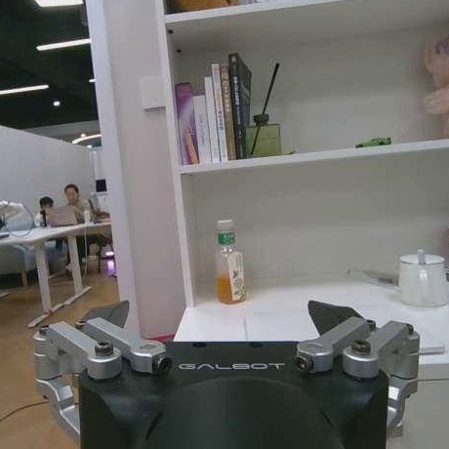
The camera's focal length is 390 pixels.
Input: real length of the orange drink bottle? Tell me briefly.
Output: Around 206 millimeters long.
Input: Quick one: depth of the white pot? Tell me briefly.
Output: About 785 millimeters.
Input: Tell me the width of the orange drink bottle in the real world. Tell me briefly.
Output: Something like 66 millimeters.
Input: How far apart are the orange drink bottle and the white pot in real space, point to point? Tell me briefly.
Output: Roughly 410 millimeters in a straight line.
Input: Checking: how far is the orange drink bottle from my camera right now? Tell me briefly.
Output: About 924 millimeters from the camera.
